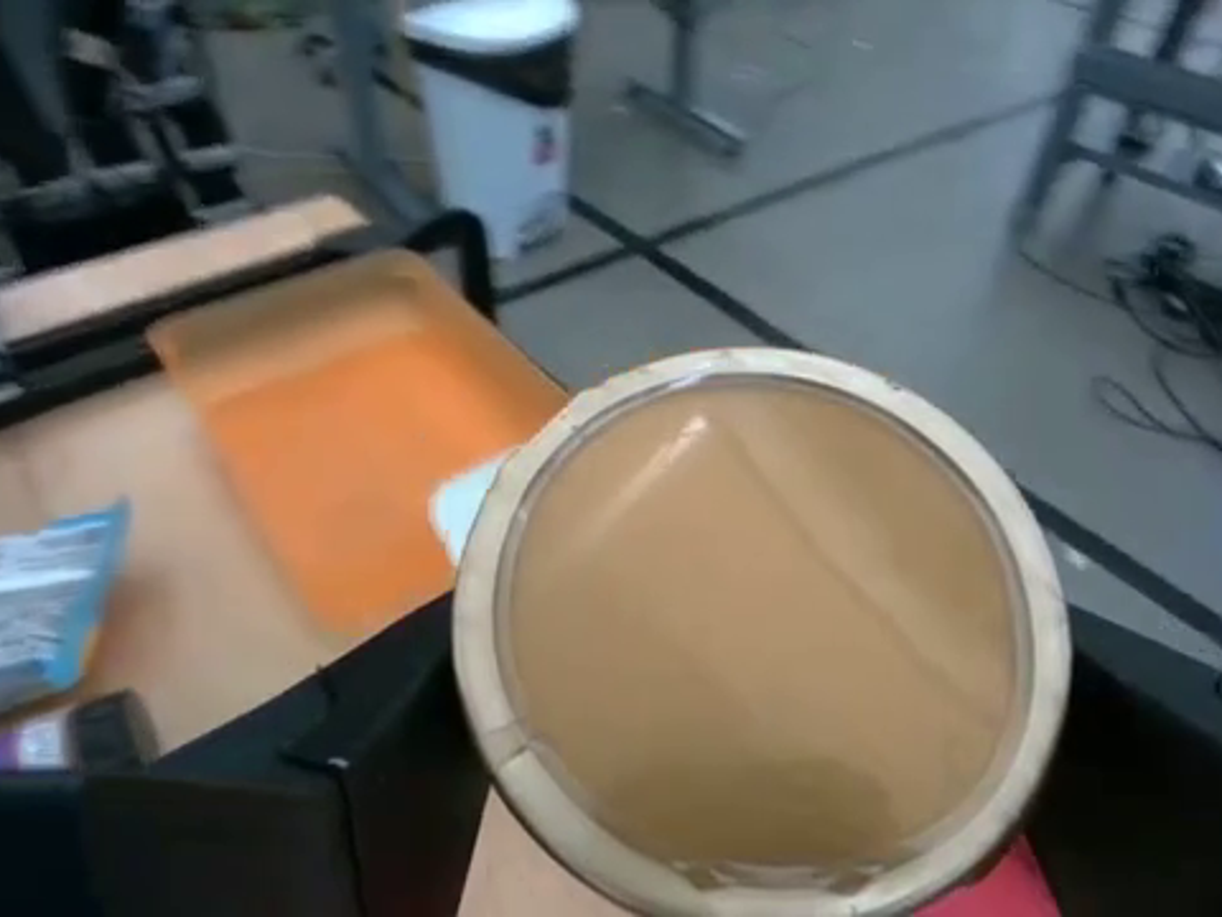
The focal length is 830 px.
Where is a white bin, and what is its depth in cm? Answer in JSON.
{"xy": [487, 42], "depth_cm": 191.2}
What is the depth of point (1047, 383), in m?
2.060
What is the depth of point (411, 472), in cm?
54.1
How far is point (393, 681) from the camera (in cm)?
7.3
